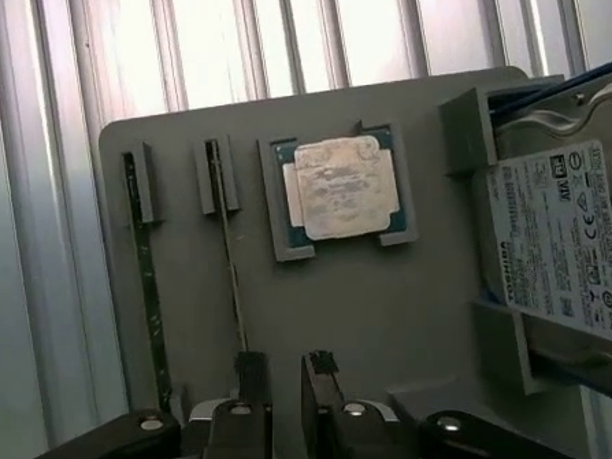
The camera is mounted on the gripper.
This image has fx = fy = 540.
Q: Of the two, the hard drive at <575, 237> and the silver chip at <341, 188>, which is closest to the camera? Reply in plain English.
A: Should be the hard drive.
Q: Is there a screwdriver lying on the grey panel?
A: No, there isn't.
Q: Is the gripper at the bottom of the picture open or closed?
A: Open
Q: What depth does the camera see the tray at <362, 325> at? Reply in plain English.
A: 24.8 centimetres.
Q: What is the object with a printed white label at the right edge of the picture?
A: It is a hard drive.
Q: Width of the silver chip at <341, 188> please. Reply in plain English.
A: Something like 4.4 centimetres.
